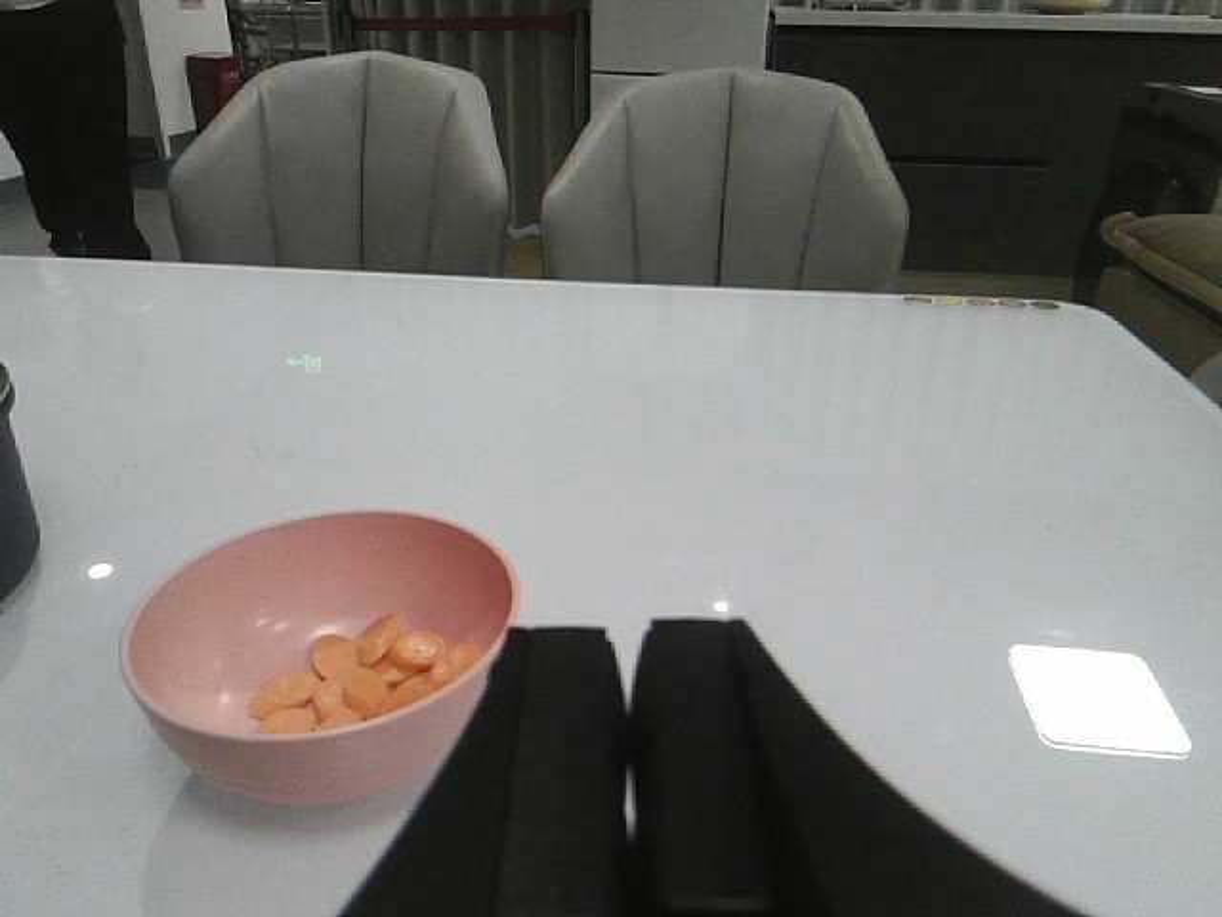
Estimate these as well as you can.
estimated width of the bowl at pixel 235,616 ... 13 centimeters
